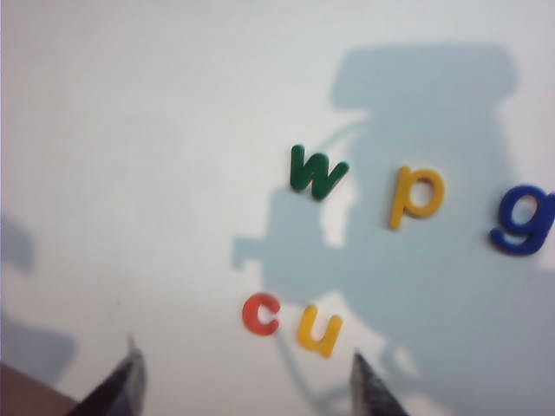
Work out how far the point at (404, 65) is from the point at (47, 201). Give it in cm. 24.9 cm
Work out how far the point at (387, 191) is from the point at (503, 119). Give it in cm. 6.3 cm
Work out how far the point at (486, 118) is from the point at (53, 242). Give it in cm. 28.2 cm
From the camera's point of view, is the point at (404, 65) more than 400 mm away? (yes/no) No
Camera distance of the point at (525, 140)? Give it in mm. 186 mm
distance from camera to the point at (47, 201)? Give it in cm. 27.8 cm
